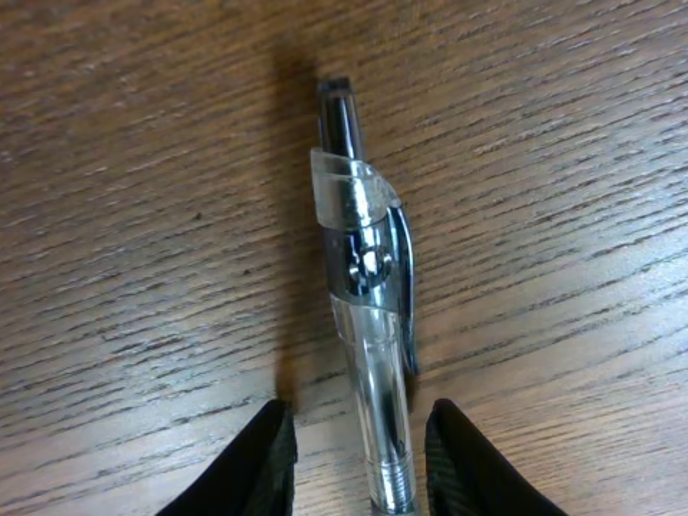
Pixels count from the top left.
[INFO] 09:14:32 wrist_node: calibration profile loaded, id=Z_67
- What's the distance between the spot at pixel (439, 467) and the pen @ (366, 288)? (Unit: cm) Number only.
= 3.5
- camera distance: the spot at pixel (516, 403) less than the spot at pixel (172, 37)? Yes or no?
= No.
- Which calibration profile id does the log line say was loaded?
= The loaded calibration profile id is Z_67.
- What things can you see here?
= A pen, a wooden surface, gripper fingers
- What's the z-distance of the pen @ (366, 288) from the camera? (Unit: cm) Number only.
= 7.8
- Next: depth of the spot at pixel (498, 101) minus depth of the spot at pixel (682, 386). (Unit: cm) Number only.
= -2.8
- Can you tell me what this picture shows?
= A shiny silver and clear pen lies on a brown wood-grain surface, with two black gripper fingers at the bottom edge.
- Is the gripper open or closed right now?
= The gripper is open.
